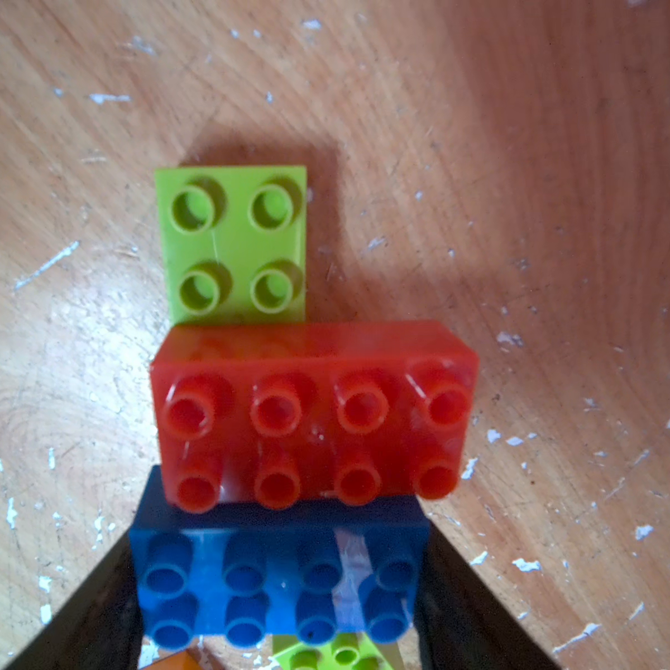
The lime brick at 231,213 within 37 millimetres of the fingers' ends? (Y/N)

N.

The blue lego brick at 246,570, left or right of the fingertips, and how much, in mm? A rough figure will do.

8 millimetres to the left.

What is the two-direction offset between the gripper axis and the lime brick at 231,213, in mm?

The gripper should go 11 millimetres to the left and 72 millimetres up.

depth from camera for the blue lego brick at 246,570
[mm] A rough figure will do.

I'd estimate 80 millimetres.

